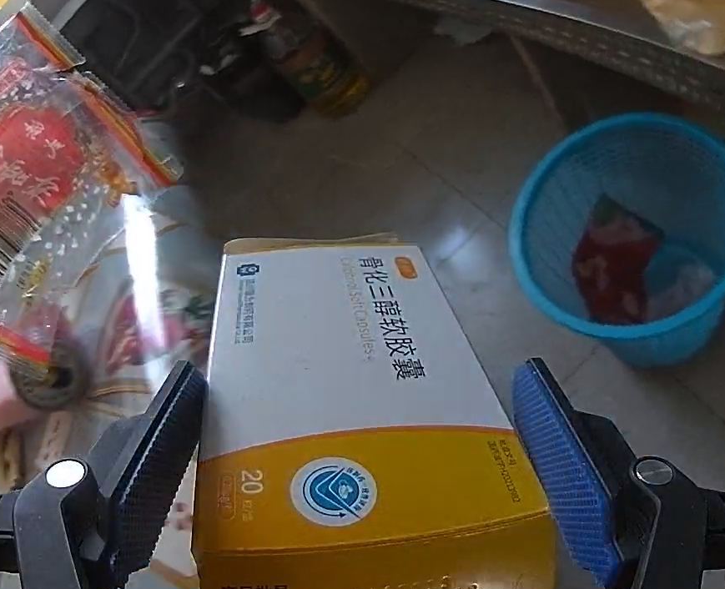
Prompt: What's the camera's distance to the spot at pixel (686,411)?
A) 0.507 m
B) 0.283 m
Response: A)

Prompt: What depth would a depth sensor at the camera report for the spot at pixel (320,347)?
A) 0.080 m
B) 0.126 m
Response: B)

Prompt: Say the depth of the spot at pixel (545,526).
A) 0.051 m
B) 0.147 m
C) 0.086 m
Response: C)

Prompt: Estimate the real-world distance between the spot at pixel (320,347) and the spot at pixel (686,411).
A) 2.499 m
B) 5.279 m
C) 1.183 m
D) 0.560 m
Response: D)

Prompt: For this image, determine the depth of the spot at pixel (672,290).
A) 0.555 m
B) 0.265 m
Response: A)

